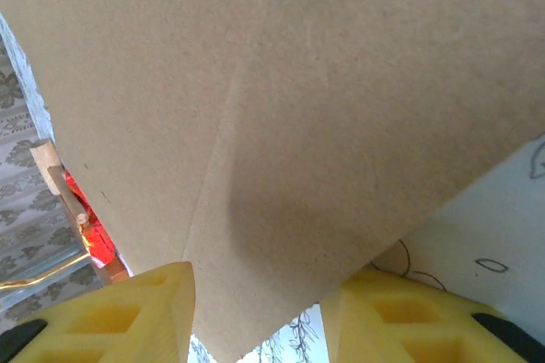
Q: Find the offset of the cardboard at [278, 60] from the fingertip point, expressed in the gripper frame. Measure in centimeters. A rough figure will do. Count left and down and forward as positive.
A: (0, -6, 1)
